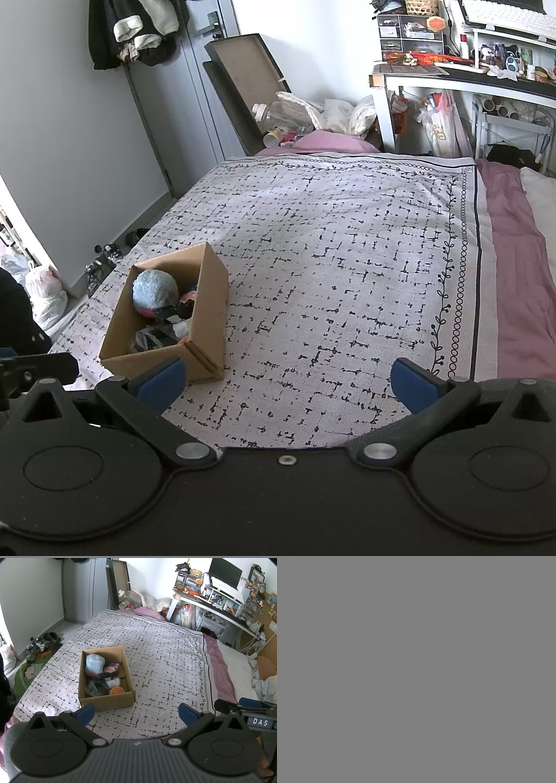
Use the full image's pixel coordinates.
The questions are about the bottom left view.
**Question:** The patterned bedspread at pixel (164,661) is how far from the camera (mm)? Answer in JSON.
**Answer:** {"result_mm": 556}

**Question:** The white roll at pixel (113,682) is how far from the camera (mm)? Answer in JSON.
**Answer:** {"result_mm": 411}

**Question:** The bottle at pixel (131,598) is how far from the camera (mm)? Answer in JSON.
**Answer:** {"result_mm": 978}

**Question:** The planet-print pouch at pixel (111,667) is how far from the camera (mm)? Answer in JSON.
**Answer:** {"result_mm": 462}

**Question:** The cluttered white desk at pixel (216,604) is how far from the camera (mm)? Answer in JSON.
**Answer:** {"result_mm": 788}

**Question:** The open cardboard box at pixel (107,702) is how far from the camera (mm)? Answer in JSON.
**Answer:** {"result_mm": 341}

